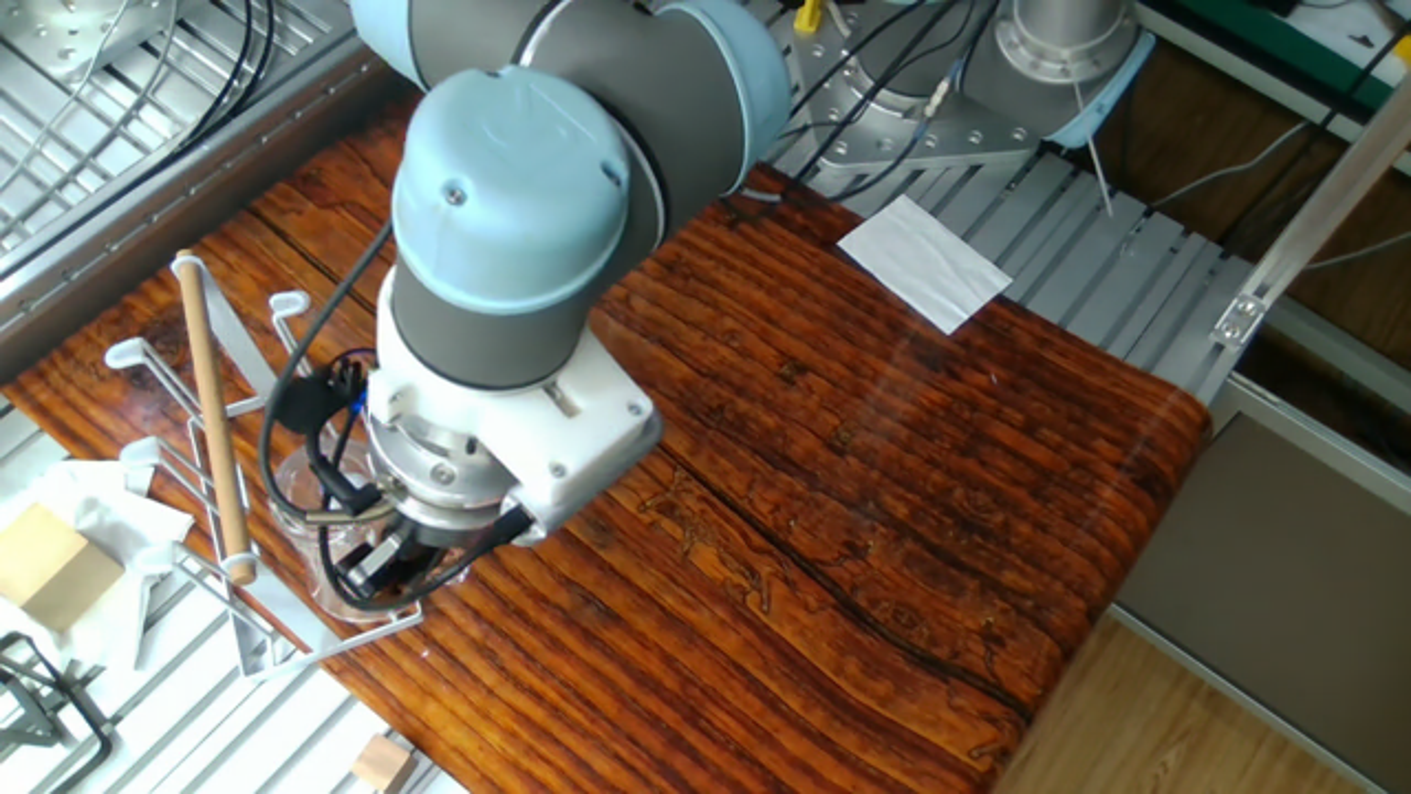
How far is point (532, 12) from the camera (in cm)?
40.8
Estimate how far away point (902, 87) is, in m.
0.983
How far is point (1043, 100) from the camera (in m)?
0.878
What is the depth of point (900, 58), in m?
0.957
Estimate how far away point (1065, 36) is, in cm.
79.5
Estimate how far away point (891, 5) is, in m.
0.924
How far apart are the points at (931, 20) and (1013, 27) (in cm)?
9.4
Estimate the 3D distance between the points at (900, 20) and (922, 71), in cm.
5.6
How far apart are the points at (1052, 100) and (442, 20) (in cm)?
61.9
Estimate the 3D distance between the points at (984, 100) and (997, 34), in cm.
7.6
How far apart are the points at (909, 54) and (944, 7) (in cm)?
5.8
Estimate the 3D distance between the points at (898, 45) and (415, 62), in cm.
62.3
